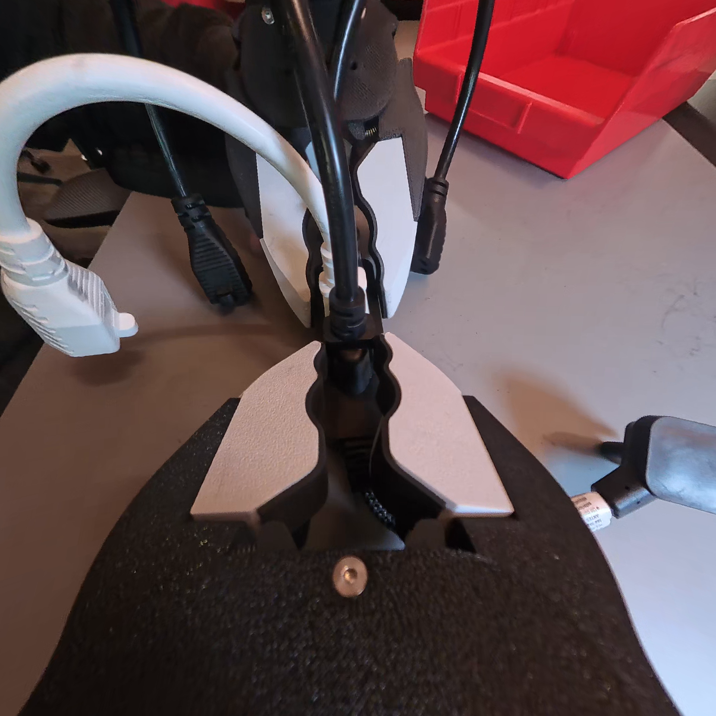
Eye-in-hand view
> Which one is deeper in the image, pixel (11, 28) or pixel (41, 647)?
pixel (11, 28)
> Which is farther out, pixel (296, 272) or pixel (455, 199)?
pixel (455, 199)
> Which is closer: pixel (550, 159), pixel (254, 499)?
pixel (254, 499)
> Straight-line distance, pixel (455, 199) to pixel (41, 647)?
approx. 0.371 m
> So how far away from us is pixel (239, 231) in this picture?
approx. 0.252 m
